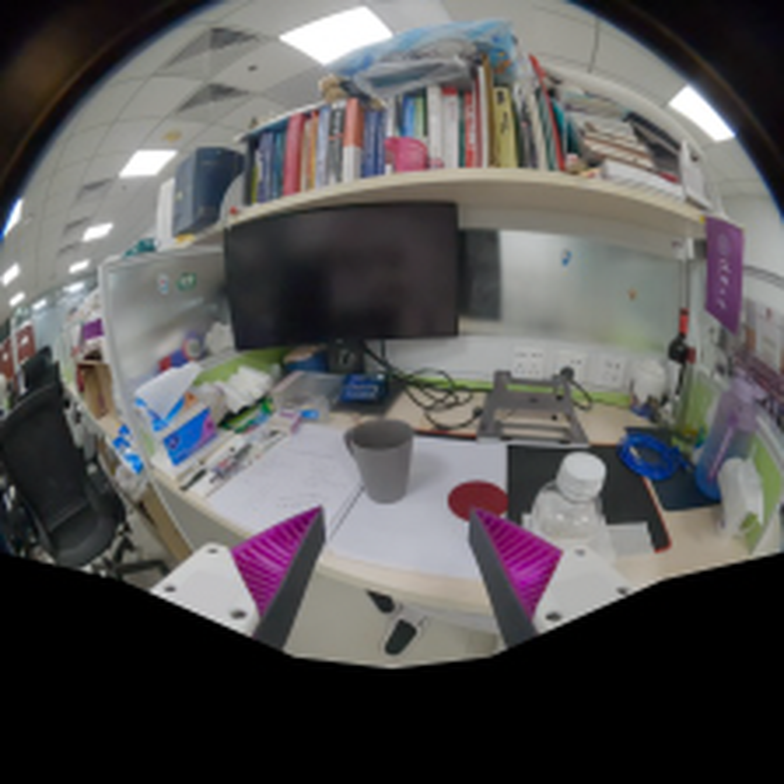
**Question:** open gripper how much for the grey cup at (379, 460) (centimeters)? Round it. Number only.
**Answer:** 7

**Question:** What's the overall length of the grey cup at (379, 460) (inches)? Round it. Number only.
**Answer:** 5

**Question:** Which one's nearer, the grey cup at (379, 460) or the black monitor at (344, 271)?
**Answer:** grey cup

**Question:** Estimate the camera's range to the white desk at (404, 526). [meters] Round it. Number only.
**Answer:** 0.37

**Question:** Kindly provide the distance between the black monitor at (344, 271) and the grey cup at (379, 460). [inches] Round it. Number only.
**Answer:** 18

